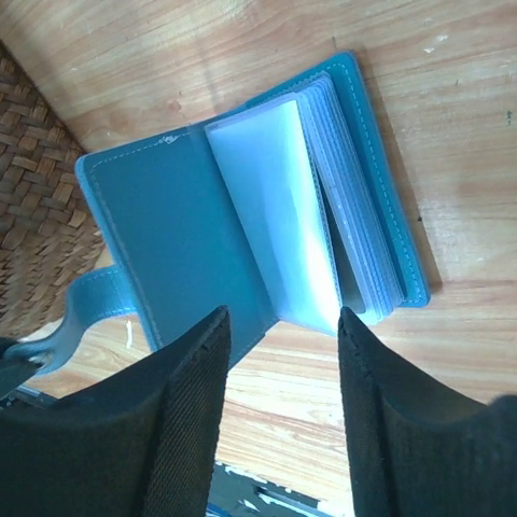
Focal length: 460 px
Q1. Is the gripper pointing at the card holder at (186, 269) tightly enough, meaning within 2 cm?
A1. No.

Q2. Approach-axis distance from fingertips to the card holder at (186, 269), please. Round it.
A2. It's 3 cm.

